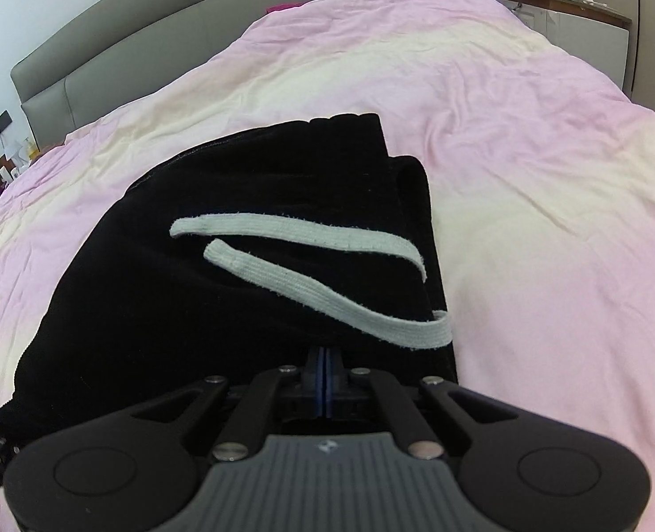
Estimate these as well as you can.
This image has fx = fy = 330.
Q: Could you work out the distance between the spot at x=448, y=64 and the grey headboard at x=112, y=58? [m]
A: 1.157 m
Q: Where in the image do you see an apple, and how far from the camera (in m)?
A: I can't tell, because I don't see any apple.
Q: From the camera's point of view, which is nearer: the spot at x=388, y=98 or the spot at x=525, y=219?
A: The spot at x=525, y=219
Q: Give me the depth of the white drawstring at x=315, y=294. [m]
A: 0.139 m
